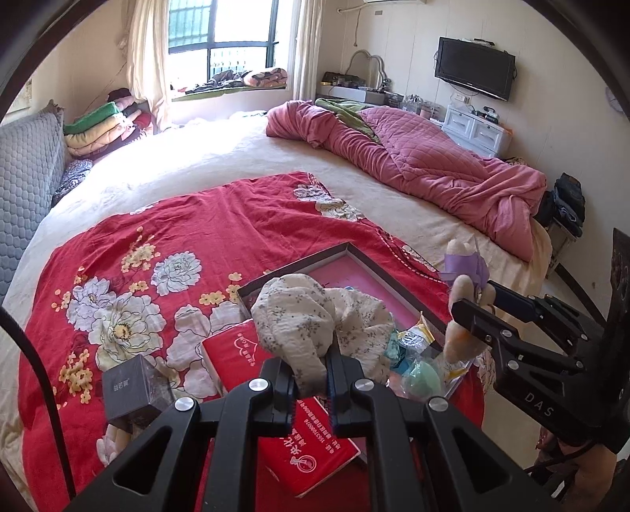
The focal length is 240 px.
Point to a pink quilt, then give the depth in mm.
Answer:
[425, 169], 670 mm

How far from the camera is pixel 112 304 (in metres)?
0.335

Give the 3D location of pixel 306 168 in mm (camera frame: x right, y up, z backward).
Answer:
(-20, 366, -769)

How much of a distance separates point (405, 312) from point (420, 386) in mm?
153

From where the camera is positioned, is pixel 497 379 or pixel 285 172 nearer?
pixel 497 379

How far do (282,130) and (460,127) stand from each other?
155.1 cm

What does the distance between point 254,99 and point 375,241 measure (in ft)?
9.317

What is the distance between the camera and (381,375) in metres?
0.116

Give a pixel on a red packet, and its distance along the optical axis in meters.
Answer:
(307,454), 0.160 meters

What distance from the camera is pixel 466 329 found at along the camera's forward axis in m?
0.143

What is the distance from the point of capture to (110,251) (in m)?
0.407

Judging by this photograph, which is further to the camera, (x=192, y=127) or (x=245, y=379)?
(x=192, y=127)

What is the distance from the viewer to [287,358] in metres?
0.088

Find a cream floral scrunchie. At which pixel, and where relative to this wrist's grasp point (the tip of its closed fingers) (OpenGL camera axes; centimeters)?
(315, 319), offset (0.1, 1.7, 3.2)

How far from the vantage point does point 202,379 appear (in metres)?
0.271

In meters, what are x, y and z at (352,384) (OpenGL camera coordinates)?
(0.014, -0.037, -0.077)

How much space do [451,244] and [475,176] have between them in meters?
0.776

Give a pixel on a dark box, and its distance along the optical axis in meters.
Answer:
(134, 390), 0.192 meters

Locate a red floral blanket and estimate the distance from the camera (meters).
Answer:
(165, 244), 0.455 meters

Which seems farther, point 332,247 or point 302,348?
point 332,247

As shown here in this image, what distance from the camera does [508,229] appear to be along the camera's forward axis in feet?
1.709

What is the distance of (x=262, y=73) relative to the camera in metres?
2.079
